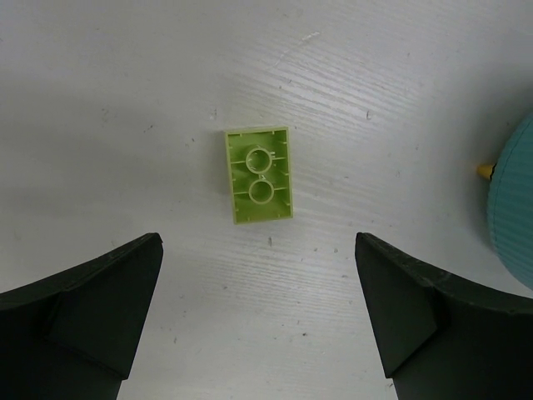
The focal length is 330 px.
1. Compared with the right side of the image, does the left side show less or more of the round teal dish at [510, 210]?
less
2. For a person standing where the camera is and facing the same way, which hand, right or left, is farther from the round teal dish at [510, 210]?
left
